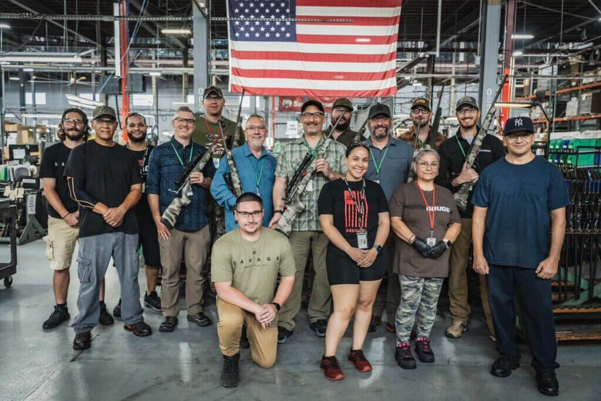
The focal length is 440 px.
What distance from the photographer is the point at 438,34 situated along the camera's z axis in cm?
584

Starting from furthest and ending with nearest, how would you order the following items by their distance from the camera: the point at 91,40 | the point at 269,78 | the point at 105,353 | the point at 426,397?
the point at 91,40 → the point at 269,78 → the point at 105,353 → the point at 426,397

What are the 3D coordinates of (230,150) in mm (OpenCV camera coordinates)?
(-612, -435, 3867)

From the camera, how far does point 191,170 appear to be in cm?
384

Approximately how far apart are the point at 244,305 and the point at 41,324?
2.29m

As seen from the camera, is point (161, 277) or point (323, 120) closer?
point (323, 120)

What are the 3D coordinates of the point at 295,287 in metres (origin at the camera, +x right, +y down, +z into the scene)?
(-0.04, 0.73, 3.75)

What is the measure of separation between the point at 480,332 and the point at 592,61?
988 centimetres

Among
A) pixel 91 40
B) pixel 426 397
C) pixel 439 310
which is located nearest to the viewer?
pixel 426 397

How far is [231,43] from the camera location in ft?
17.5

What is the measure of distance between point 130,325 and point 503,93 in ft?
32.1

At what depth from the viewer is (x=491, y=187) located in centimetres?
312

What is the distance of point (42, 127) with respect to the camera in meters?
16.4

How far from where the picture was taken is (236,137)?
4.27 meters

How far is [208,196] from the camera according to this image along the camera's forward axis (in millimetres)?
4242

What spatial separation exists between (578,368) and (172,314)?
3.26 metres

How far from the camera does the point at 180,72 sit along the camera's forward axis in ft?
47.8

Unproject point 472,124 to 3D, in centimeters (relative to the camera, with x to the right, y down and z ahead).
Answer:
(147, -65, 380)

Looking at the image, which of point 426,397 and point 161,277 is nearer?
point 426,397

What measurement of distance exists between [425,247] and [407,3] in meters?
10.7

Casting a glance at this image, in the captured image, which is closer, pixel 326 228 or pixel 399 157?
pixel 326 228

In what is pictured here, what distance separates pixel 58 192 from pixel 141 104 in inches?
914

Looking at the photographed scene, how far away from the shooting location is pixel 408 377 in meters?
3.13
